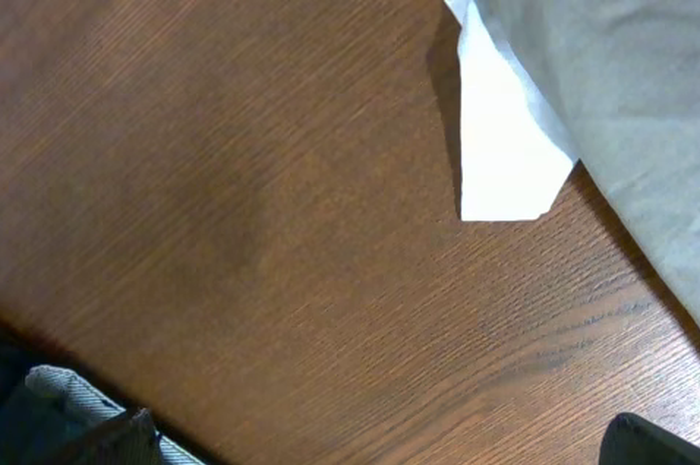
how far in front of the tool tip is the grey garment located at <697, 88>, along the approach around 14.7 cm
Horizontal and vertical move so the jaws point at the grey garment located at <697, 88>? 13.8 cm to the right, 5.5 cm up
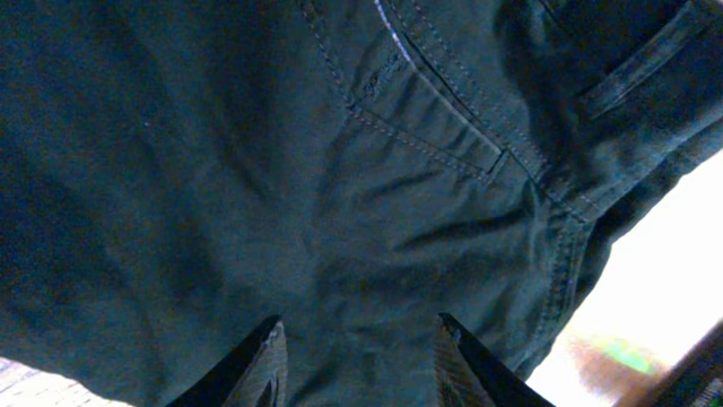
how far in front of the tool tip is the grey garment located at <264, 165>, along the approach around 6.3 cm
Horizontal and vertical move so the jaws point at the grey garment located at <264, 165>? 3.7 cm to the left, 2.3 cm up
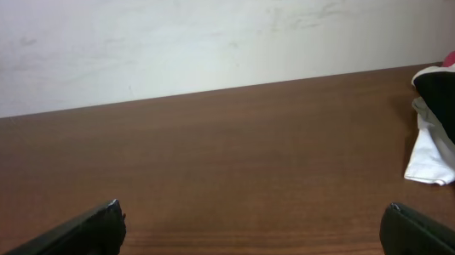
how far in front of the tool tip is the grey garment located at <454, 158>, along the approach around 20.2 cm
